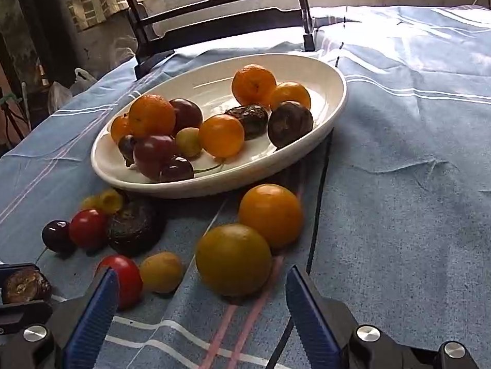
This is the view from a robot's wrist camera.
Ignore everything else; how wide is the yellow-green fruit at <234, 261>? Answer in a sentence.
A gripper closing on the yellow-green fruit at <234, 261> needs an opening of about 0.038m.
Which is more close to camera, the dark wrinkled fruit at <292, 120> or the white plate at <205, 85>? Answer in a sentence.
In the comparison between the dark wrinkled fruit at <292, 120> and the white plate at <205, 85>, the closer to the camera is the dark wrinkled fruit.
